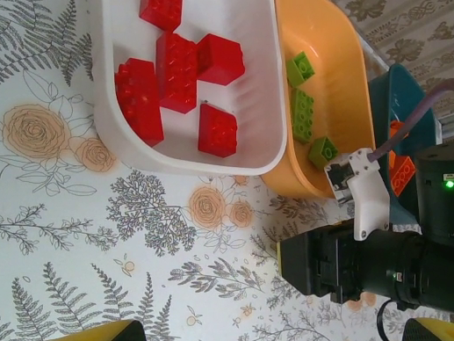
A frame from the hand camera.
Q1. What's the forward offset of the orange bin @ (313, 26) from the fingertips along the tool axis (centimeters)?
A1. 43.6 cm

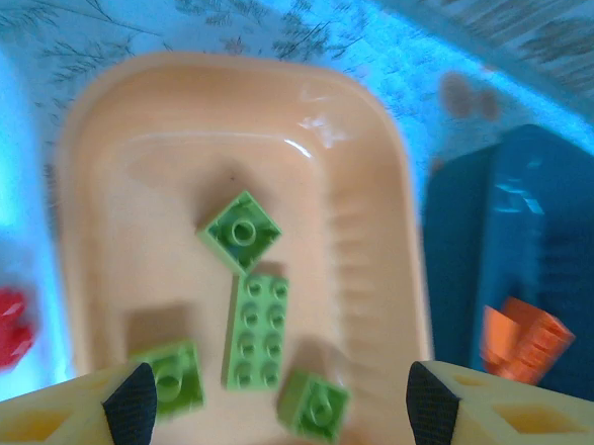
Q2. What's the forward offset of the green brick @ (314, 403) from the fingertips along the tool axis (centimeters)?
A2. 8.8 cm

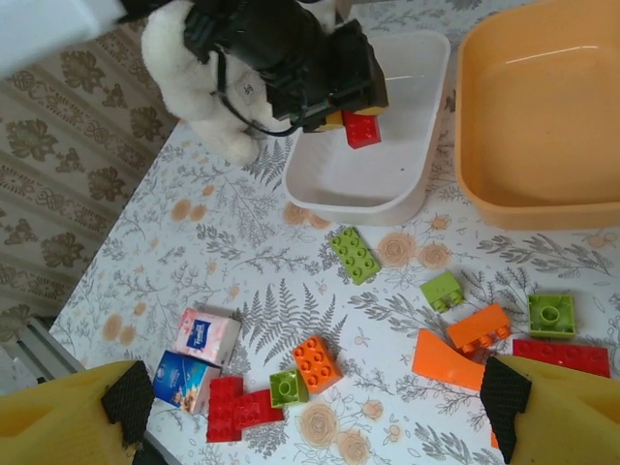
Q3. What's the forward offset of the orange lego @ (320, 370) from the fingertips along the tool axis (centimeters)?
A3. 20.8 cm

